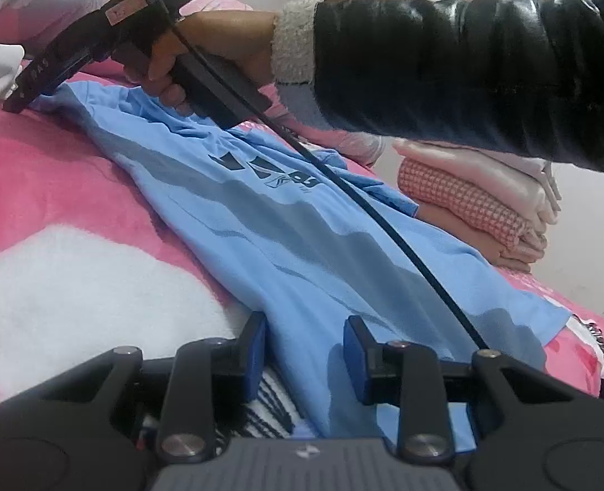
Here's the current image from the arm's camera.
How much farther than the spot at pixel (x=2, y=143) is the spot at pixel (x=342, y=6) from the camera? (in cm) Number only.
5.7

need distance the black leather sleeve @ (x=495, y=70) to the spot at pixel (x=2, y=143)
(in cm) Number only.
30.6

Distance of the spot at pixel (x=342, y=6) relative to the spot at pixel (x=510, y=10)? (in cm) Number only.
11.6

What's the camera's distance to the black leather sleeve @ (x=495, y=70)? (in cm) Number only.
21.9

what is distance of the spot at pixel (x=215, y=485) to the camera
(in cm) Number only.
5.4

